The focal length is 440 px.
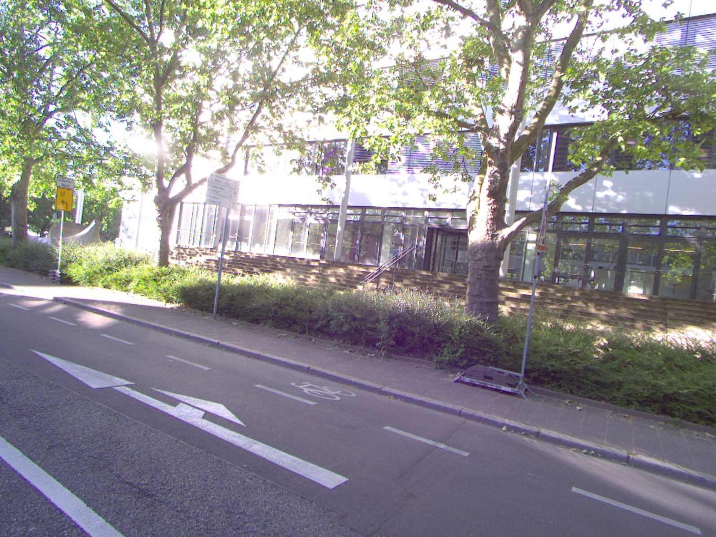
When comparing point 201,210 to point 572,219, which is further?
point 201,210

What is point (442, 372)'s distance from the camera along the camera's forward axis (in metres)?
8.07

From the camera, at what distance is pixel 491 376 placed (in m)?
7.26

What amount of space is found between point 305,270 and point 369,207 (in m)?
6.49

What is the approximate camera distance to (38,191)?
20.5 metres

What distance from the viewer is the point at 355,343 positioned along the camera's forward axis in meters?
9.37

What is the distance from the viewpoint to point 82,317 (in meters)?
9.61

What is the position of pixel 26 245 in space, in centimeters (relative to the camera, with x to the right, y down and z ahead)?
(-1317, -86, 1721)

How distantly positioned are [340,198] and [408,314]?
1724 centimetres

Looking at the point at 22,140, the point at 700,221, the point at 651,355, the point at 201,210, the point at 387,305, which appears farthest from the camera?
the point at 201,210

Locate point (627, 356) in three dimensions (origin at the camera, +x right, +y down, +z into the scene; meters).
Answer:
(4.62, 1.46, 7.68)

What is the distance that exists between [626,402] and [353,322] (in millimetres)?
5093

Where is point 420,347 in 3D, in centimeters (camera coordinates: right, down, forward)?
(124, 151, 875)

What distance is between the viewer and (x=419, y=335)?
8.52 m

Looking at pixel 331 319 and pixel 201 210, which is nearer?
pixel 331 319

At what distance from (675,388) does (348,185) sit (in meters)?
15.7

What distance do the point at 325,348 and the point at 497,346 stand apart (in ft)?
11.2

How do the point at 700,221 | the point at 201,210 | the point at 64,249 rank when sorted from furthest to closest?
the point at 201,210 > the point at 700,221 > the point at 64,249

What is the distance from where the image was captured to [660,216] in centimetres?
1784

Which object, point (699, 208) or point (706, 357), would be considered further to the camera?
point (699, 208)

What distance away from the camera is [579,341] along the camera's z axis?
316 inches

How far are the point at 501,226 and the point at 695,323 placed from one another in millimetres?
7886

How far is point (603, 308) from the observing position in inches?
548
